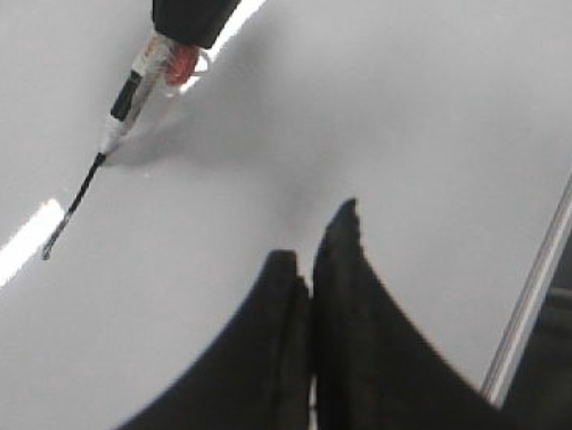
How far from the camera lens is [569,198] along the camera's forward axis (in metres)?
0.588

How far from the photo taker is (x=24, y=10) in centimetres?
43.7

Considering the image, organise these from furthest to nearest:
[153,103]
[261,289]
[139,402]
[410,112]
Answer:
[410,112] → [153,103] → [139,402] → [261,289]

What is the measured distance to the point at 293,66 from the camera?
1.604 ft

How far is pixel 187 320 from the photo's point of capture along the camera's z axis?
16.87 inches

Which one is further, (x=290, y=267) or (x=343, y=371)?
(x=290, y=267)

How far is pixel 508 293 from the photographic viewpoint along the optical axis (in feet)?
1.728

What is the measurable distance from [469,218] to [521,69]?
14.6cm

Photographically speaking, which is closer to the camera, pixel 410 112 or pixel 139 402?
pixel 139 402

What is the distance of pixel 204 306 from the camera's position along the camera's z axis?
433 mm

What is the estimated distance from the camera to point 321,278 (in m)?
0.115

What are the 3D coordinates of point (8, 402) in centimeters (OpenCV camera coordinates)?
(-13.1, 8.8, 38.4)

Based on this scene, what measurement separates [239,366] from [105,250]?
0.347 m

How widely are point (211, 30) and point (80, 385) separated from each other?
190mm

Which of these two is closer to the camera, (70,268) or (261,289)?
(261,289)

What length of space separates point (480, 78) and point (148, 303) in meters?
0.294

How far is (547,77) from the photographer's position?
60.0 centimetres

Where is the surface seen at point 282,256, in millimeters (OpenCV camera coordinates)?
(0, 6, 120)

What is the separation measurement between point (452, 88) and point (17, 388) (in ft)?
1.107

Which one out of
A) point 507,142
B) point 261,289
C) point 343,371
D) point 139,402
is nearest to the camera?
point 343,371

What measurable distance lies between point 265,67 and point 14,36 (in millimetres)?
149

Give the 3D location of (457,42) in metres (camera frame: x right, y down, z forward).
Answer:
(0.127, -0.127, 0.551)

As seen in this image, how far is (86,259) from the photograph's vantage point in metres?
0.418
